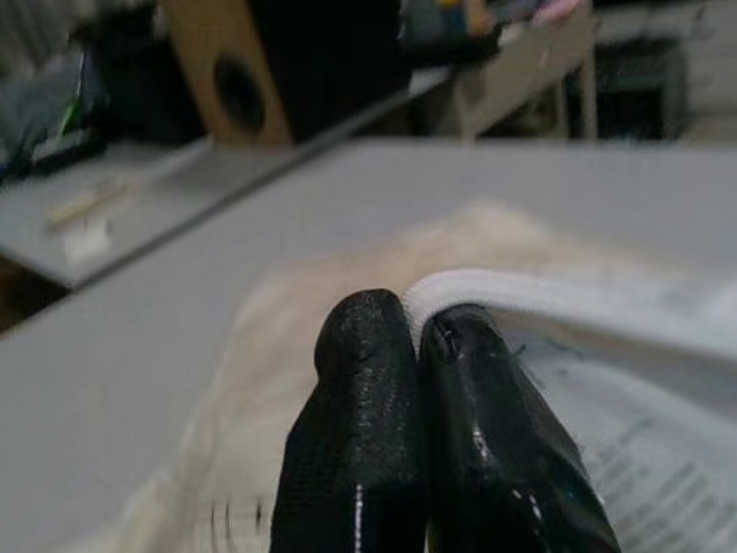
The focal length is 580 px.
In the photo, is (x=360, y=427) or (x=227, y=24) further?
(x=227, y=24)

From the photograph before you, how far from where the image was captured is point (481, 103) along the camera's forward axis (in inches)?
43.54

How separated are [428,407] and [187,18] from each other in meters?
0.921

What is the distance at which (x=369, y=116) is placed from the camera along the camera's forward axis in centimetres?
89.1

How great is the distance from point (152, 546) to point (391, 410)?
0.640ft

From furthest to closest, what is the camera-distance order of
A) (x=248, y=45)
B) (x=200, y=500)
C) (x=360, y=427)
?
(x=248, y=45) → (x=200, y=500) → (x=360, y=427)

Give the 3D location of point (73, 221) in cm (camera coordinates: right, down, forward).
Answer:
(-42.9, -7.9, 82.4)

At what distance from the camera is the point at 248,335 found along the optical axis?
14.02 inches

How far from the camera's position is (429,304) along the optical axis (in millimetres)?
90

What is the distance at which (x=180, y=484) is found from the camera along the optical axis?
23.0 centimetres

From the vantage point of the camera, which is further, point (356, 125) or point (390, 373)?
point (356, 125)

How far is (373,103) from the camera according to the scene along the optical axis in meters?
0.914

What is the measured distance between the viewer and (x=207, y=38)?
84.7 centimetres

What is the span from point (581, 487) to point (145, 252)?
2.058 feet

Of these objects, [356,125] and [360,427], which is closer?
[360,427]

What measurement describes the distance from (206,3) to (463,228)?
1.959ft

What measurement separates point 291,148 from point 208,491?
2.199 ft

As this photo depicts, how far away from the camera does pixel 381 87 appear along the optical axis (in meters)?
0.920

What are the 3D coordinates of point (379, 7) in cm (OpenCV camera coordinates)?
(1.6, -41.4, 88.2)

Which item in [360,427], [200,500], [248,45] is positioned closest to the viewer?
[360,427]

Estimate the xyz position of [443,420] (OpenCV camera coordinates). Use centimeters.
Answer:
(0.9, 1.7, 6.7)

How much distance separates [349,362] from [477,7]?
1.226 metres

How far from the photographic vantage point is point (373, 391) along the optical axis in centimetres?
6.7
